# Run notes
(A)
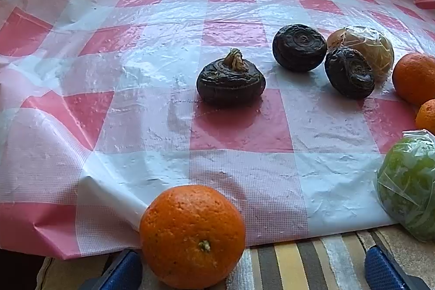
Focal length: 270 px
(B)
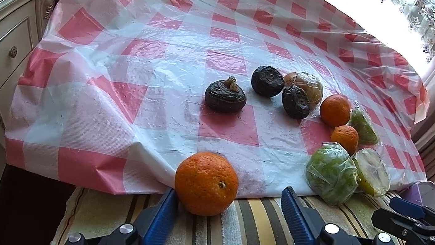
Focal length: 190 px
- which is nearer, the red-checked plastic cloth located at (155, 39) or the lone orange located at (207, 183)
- the lone orange
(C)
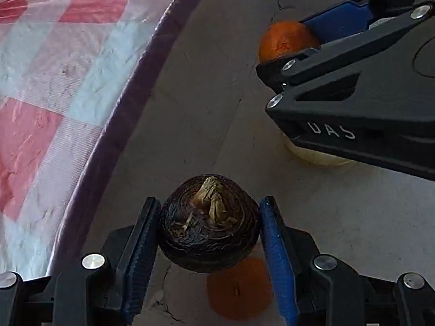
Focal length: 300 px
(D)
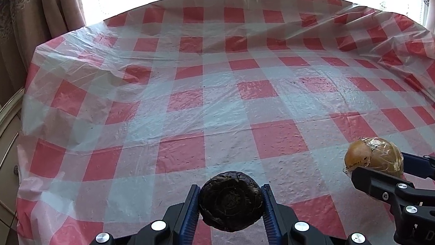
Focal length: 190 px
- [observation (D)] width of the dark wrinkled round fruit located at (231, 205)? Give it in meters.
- approximately 0.038 meters
